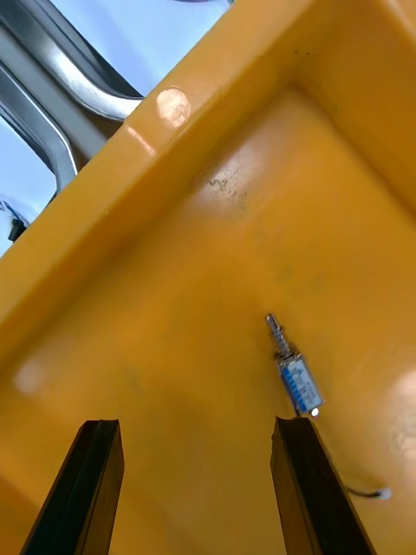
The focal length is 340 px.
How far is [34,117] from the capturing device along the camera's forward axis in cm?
16.1

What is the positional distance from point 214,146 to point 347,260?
0.090 m

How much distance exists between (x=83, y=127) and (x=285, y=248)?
11.8 centimetres

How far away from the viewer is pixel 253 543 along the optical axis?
0.660 feet

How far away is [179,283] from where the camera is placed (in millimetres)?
180

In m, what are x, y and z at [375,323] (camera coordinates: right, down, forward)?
(0.094, 0.029, 0.181)

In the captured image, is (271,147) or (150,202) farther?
(271,147)

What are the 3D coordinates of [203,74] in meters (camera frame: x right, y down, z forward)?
(0.001, -0.060, 0.104)

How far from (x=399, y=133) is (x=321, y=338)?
0.343 feet

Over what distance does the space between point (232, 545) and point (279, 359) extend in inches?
4.84

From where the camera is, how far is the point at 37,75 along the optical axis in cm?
16.3

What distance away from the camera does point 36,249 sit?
115mm

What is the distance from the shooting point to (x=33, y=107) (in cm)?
16.0

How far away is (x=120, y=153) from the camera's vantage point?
0.109 metres

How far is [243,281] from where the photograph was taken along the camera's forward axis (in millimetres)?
179

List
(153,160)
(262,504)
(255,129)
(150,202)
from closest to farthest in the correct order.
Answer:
(153,160) → (150,202) → (255,129) → (262,504)

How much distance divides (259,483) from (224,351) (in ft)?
0.272

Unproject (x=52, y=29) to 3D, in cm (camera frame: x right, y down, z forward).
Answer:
(-7.0, -11.3, 16.0)

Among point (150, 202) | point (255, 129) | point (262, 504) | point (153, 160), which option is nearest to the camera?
point (153, 160)

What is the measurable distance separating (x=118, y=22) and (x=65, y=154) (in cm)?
6.9

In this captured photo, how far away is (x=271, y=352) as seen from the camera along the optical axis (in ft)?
0.605

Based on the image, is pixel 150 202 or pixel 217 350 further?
pixel 217 350
